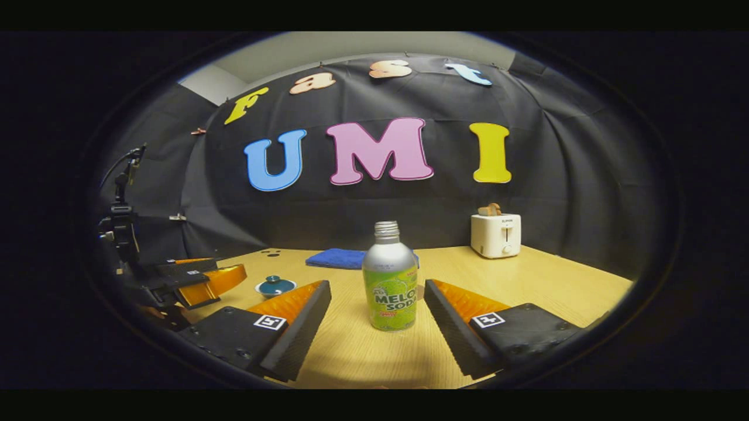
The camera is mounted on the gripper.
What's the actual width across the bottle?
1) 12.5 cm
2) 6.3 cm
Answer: 2)
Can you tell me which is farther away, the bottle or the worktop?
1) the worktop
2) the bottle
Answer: 1)
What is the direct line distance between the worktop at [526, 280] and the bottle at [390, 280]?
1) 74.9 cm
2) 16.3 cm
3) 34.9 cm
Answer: 3)
